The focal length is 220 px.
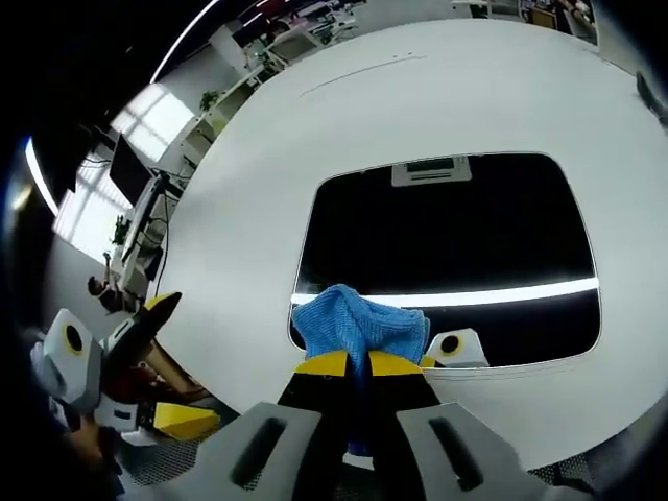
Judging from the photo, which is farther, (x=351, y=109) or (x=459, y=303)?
(x=351, y=109)

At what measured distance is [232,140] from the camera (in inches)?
20.11

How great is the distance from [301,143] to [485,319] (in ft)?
1.031

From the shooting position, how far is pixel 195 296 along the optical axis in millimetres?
273

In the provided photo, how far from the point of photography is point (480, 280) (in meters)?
0.119

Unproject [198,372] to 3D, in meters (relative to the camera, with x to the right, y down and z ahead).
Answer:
(-0.193, 0.157, 0.211)

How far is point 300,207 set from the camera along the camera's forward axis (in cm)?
23.1

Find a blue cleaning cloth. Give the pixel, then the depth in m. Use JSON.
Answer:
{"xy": [360, 327], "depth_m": 0.106}

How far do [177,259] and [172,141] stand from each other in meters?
4.451

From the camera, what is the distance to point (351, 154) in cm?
22.9

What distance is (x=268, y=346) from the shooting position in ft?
0.583

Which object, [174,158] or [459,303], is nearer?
[459,303]

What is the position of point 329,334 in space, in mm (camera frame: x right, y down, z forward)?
(-9, 44, 114)

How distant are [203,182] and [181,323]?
389 millimetres

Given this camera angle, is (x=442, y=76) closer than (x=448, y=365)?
No

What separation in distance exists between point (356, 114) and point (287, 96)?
345 mm

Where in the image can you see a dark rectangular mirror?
(450, 251)

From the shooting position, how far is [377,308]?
108mm

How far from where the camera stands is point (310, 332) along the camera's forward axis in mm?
118
